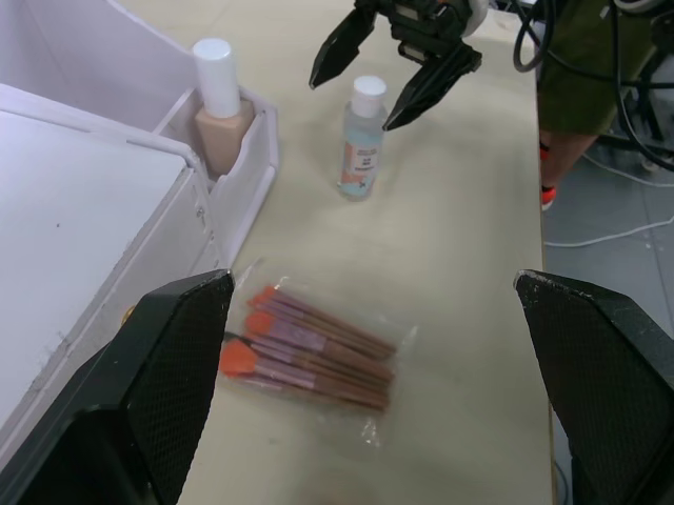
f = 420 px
Does hugging the right side of the frame give less or more clearance from the bottle at <225, 116> than hugging the left side?
more
If the hand sits mid-frame, which side of it, left or right, has more room to spare because of the bottle at <225, 116>?
right
